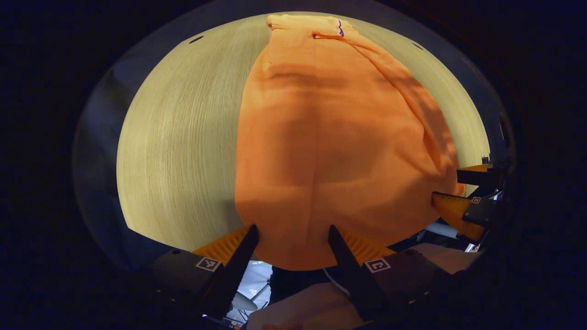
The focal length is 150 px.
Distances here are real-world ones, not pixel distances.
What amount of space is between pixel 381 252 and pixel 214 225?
17.1 cm

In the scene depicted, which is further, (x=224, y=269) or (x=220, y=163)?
(x=220, y=163)

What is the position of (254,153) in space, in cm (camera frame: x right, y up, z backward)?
(-4.2, 1.9, -15.3)

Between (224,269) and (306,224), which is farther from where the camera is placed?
(306,224)

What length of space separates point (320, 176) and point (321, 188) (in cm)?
1.5

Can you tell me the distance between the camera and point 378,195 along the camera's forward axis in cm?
15.6

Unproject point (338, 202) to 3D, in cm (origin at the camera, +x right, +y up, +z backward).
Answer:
(4.9, -4.3, -15.2)

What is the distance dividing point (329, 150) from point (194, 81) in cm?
25.3

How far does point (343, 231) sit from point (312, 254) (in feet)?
0.167

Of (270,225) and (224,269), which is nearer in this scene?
(224,269)

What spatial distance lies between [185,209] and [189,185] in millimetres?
37

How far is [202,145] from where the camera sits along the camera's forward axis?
5.86 inches

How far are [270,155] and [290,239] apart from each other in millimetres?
107

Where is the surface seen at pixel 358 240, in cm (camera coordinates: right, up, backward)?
(5.8, -7.4, -11.0)

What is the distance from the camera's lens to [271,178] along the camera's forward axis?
0.488 ft

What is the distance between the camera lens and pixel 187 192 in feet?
0.473

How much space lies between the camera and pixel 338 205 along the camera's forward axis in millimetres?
152

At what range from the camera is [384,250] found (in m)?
0.084

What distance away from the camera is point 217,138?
0.487 ft

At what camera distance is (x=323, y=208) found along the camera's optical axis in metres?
0.150

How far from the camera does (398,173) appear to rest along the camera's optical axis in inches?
6.34
